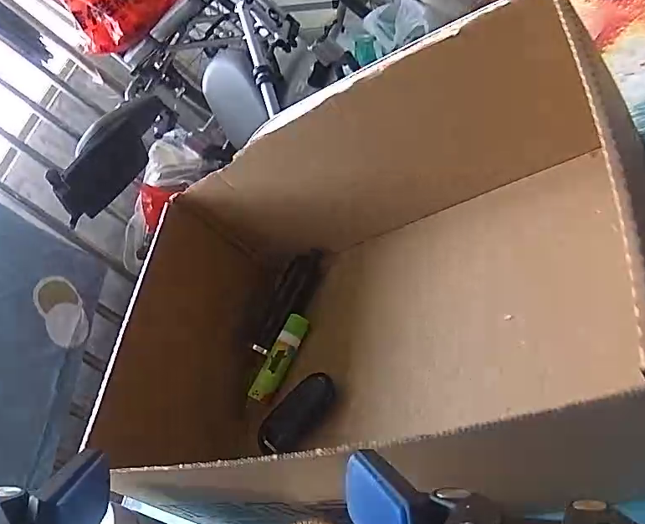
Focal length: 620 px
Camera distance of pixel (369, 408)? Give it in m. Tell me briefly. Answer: From the viewpoint of this photo, pixel (369, 408) is 0.394 meters away.
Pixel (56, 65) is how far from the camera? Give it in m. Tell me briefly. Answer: Pixel (56, 65) sits 1.869 meters from the camera.
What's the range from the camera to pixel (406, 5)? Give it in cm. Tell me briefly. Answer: In camera coordinates, pixel (406, 5) has a depth of 133.1 centimeters.
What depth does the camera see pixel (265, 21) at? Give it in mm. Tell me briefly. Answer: Pixel (265, 21) appears at a camera distance of 1243 millimeters.
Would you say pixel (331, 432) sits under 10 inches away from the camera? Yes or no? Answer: No.
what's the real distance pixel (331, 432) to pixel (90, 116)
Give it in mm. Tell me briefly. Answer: In the real scene, pixel (331, 432) and pixel (90, 116) are separated by 1770 millimeters, point to point.
